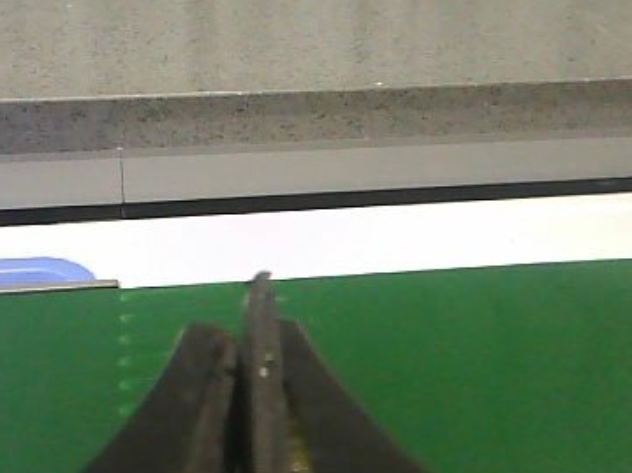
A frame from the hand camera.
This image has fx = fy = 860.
nearer to lens (the point at [384, 240] / the point at [541, 454]): The point at [541, 454]
the point at [627, 451] camera depth: 0.353 meters
the point at [495, 414] camera range: 0.364 meters
camera range to the point at [22, 130]: 0.548 meters
